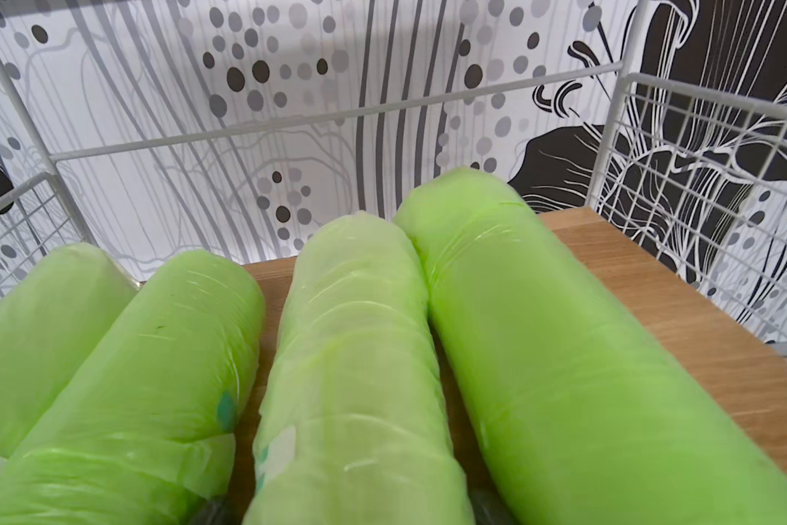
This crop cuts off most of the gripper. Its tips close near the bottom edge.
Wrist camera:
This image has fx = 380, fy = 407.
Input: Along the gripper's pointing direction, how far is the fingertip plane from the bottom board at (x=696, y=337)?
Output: About 5.7 centimetres.
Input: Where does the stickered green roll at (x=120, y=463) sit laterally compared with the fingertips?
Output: Left by 5.1 centimetres.
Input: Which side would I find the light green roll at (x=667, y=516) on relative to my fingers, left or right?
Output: Right.
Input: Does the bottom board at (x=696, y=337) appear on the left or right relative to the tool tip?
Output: Right.
